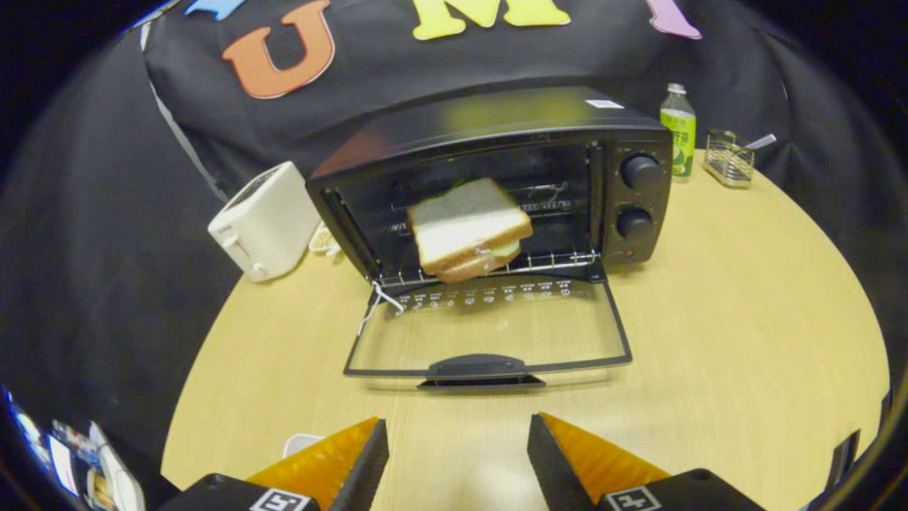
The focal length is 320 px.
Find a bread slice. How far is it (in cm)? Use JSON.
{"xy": [469, 222], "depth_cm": 27.5}
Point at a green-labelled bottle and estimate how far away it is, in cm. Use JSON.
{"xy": [678, 116], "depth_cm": 30.7}
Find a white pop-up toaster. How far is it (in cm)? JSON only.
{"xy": [264, 224], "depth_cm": 40.1}
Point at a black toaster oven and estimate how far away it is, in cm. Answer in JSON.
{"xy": [608, 163], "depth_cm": 21.0}
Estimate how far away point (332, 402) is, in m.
0.29
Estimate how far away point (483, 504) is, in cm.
18.9
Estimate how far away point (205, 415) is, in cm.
30.1
